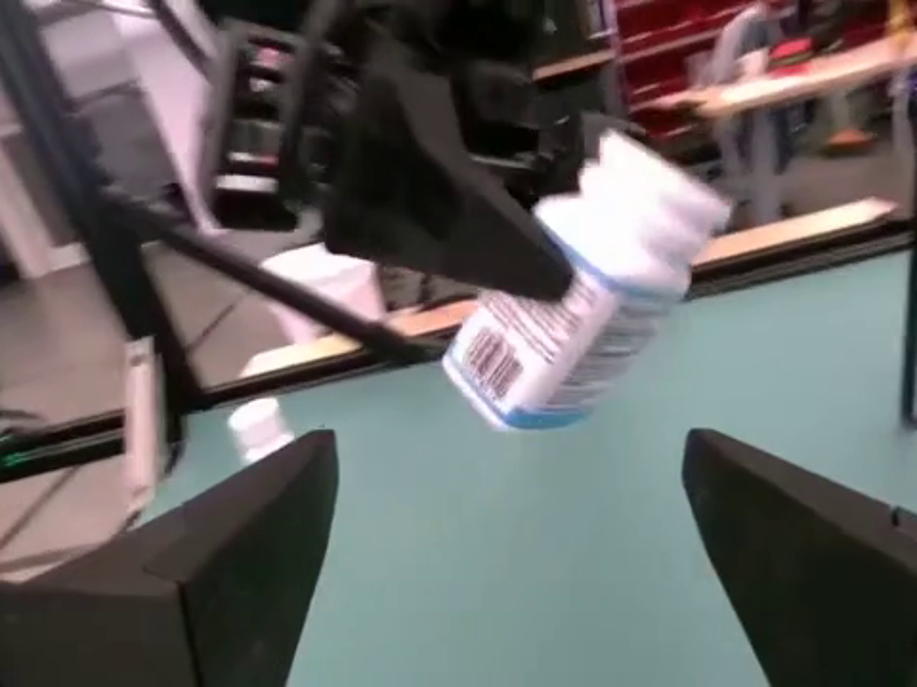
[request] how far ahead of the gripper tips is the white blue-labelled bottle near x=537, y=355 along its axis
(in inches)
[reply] Around 2.6 in forward.
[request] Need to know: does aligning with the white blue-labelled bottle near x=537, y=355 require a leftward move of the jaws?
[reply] no
